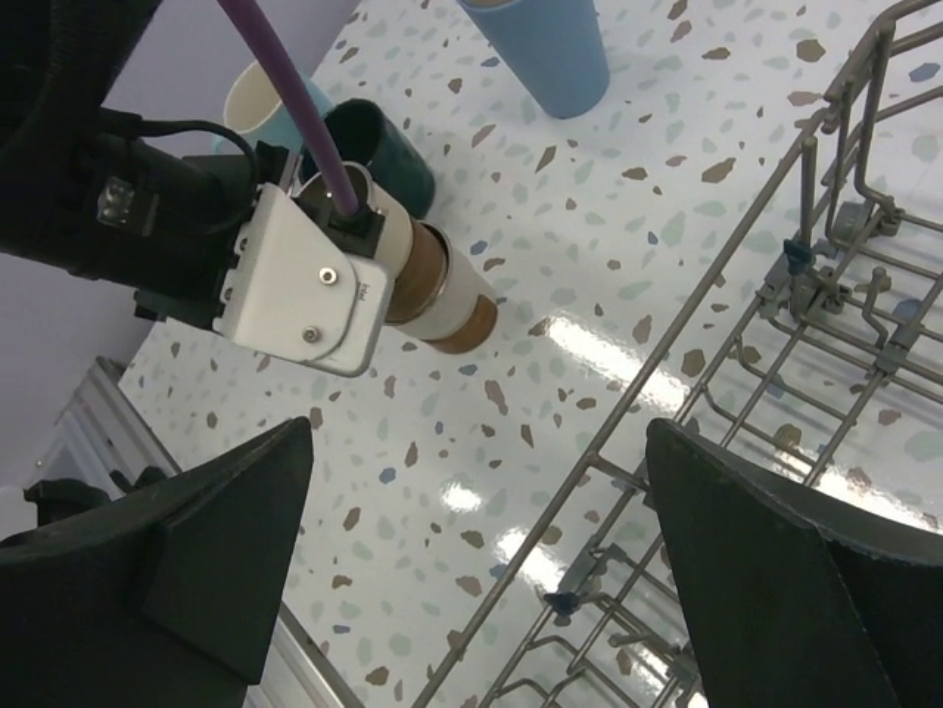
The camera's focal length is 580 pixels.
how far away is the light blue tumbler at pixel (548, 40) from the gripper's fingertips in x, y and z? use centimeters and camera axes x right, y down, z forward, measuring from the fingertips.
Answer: (4.6, -23.7, 24.1)
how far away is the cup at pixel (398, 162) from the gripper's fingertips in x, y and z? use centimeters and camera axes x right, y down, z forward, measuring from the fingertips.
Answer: (-6.6, -17.7, 31.0)
